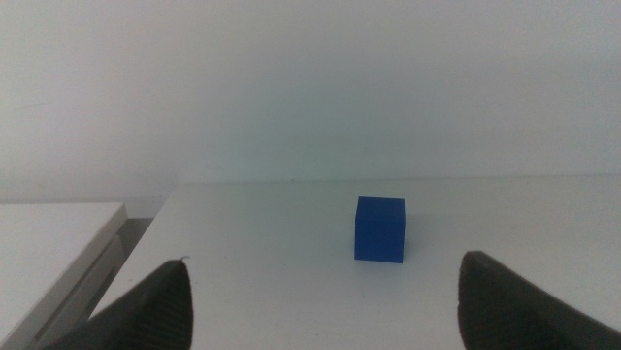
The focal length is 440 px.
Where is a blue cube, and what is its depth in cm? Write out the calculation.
Pixel: (380, 212)
Edge pixels: (378, 260), (381, 198)
Apparent span = sqrt((381 - 378)^2 + (260 - 198)^2) = 62 px
Real span: about 6.7 cm
Distance = focal length * real span / apparent span = 440 * 6.7 / 62 = 47.5 cm
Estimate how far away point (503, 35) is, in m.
0.557
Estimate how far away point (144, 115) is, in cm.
60.9
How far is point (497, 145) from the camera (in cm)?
61.6
